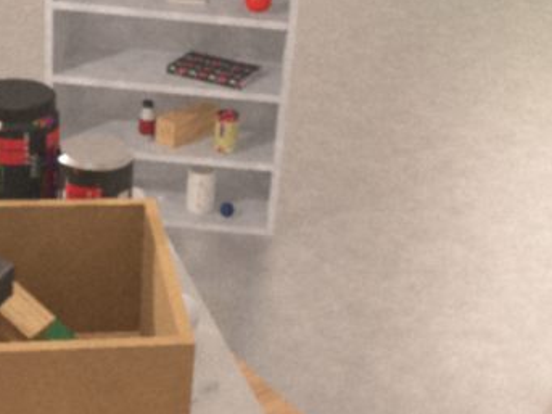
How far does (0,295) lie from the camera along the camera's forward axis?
0.728 meters

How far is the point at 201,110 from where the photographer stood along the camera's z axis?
2.821 m

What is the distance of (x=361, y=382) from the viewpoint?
2.272m

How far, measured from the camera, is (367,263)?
2737mm

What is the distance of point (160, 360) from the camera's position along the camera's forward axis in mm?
665

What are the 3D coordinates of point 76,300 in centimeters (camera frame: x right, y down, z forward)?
(-15.9, 7.4, 85.3)

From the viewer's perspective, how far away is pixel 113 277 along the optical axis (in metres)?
0.851

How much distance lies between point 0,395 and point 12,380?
0.012 metres

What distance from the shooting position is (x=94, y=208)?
82.0 cm

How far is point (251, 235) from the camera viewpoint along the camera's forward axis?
9.209 feet

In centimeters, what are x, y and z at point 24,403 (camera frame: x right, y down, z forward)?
(-15.5, 12.1, 65.7)
